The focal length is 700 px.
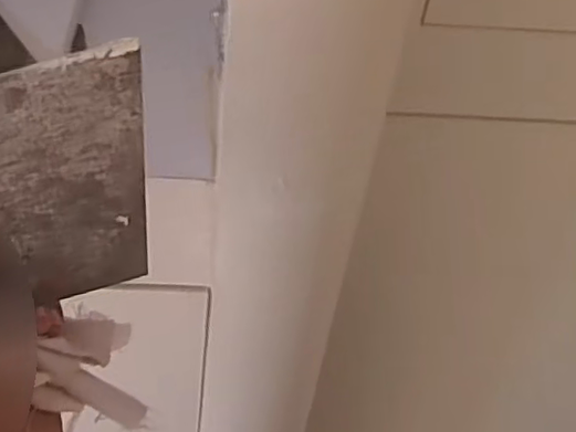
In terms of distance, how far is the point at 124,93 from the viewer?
0.967 feet

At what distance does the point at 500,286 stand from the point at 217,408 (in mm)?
437

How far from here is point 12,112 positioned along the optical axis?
11.46 inches

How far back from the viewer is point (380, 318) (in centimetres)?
96.1

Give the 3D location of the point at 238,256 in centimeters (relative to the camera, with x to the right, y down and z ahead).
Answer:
(-3.5, 2.8, 48.7)

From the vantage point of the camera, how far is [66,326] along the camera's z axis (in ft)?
1.08

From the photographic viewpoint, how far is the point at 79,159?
0.29 m

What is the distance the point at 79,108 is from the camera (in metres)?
0.29

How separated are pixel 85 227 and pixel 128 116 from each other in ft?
0.17

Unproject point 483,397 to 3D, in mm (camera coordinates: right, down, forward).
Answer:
(261, 243, 967)

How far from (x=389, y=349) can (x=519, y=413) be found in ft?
0.60

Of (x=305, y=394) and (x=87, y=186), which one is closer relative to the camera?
(x=87, y=186)

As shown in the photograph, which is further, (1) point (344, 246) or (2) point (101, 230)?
(1) point (344, 246)

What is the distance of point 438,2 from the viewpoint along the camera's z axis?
643 mm

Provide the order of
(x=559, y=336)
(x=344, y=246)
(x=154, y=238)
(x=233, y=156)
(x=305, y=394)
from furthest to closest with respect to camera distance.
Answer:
1. (x=559, y=336)
2. (x=305, y=394)
3. (x=344, y=246)
4. (x=154, y=238)
5. (x=233, y=156)

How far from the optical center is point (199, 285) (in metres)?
0.51

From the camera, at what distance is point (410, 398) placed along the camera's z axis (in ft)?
3.27

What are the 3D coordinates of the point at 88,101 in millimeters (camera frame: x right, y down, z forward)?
(-85, -49, 294)

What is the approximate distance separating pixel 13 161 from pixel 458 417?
2.759 feet

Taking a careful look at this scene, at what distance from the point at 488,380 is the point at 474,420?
72 mm

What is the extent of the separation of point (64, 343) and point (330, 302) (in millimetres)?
317

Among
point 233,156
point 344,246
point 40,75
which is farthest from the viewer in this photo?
point 344,246
